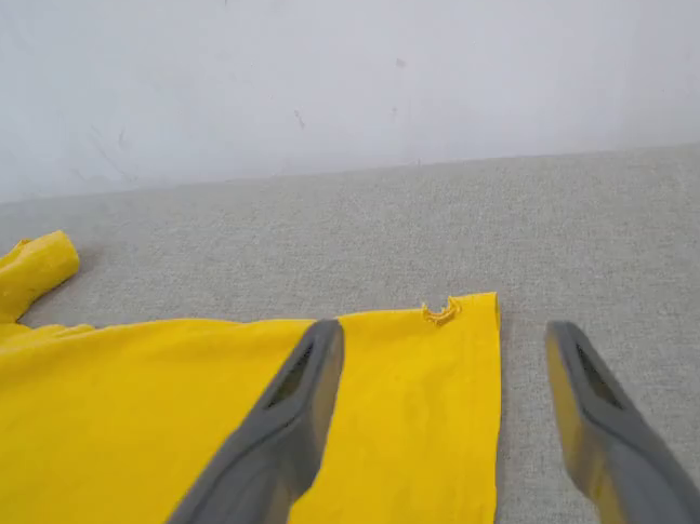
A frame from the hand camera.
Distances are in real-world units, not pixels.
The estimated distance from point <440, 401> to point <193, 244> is 246 mm.
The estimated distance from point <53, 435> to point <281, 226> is 191 mm.
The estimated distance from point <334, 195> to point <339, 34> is 186 mm.
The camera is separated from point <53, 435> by 297 mm.
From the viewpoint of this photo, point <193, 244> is 420 mm away.
